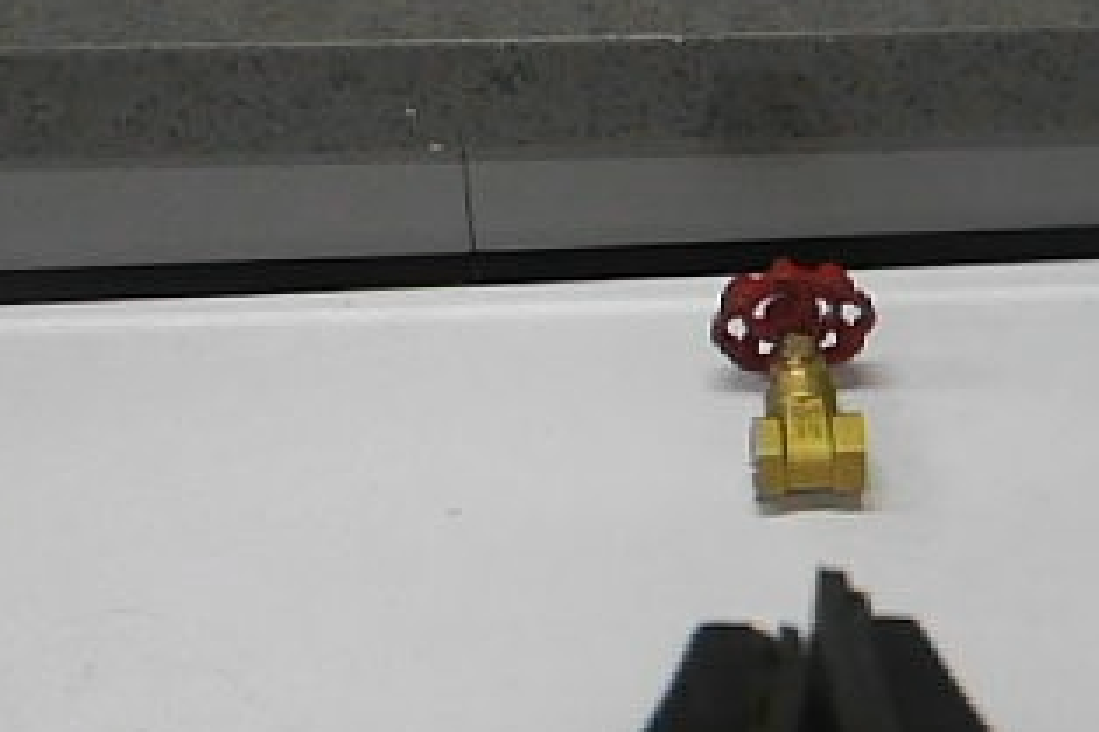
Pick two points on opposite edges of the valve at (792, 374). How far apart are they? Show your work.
Real span ~ 7.5 cm
Endpoints: (792, 260), (792, 495)
Span in pixels = 495 - 260 = 235 px
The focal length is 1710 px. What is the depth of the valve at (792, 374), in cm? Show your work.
Distance from the camera = focal length * real span / span in pixels = 1710 * 7.5 / 235 = 54.6 cm
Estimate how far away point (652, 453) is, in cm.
53.3
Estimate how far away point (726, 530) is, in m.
0.505
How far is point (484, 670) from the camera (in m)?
0.461
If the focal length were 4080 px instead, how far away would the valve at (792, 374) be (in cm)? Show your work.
Distance from the camera = focal length * real span / span in pixels = 4080 * 7.5 / 235 = 130.2 cm
